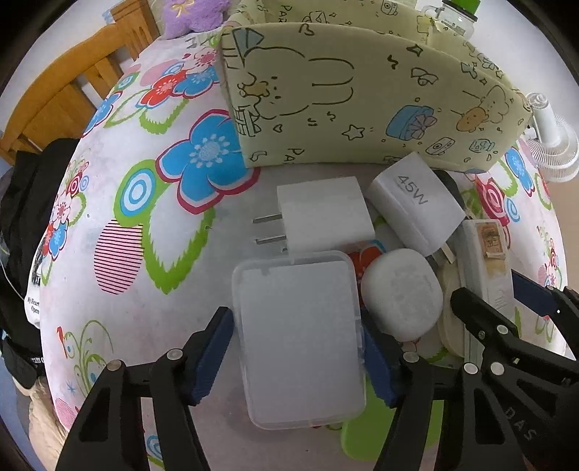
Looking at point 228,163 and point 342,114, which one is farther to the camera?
point 228,163

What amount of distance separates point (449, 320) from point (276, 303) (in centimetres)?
11.3

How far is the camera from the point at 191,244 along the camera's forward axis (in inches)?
5.13

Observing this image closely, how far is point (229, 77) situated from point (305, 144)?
0.061m

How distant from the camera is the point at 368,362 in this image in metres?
0.085

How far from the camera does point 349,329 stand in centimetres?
9.3

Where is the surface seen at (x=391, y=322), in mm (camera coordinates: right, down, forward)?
(53, 37, 105)

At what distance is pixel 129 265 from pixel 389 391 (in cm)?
16.7

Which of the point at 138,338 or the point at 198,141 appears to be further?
the point at 198,141

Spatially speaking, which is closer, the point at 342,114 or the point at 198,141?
the point at 342,114

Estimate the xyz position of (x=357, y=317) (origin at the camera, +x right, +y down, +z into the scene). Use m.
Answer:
(0.030, 0.029, 0.095)

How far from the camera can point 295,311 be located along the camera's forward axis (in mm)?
95

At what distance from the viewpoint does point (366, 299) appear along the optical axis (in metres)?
0.114

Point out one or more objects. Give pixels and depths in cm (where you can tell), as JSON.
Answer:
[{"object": "clear plastic box", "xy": [300, 337]}, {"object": "white rounded case", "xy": [402, 294], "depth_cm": 10.7}, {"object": "pale green cartoon-print storage box", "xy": [362, 97], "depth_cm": 8.3}, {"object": "wooden chair", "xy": [72, 90]}, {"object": "white plug charger", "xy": [321, 214], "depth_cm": 11.0}]

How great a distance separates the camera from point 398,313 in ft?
0.345

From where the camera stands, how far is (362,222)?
110 millimetres

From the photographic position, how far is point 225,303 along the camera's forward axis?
0.402 ft

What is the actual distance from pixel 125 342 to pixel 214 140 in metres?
0.164
